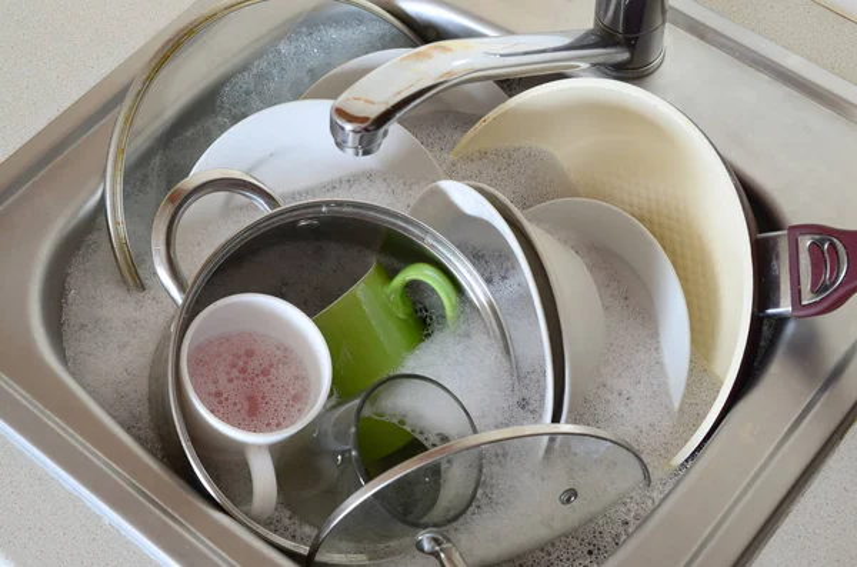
Input: What's the range from the camera to the white bowl seen at <486, 236> (millimetres)? Reply in plain English.
Output: Roughly 976 mm.
Input: Length of the white mug (millimetres)? Reply in plain English.
Output: around 130 mm
Input: Verify: width of the white mug > 70 mm?
Output: Yes.
Input: Determine whether the metal saucepan seen at <270, 276> is narrower than 120 mm.
Output: No.
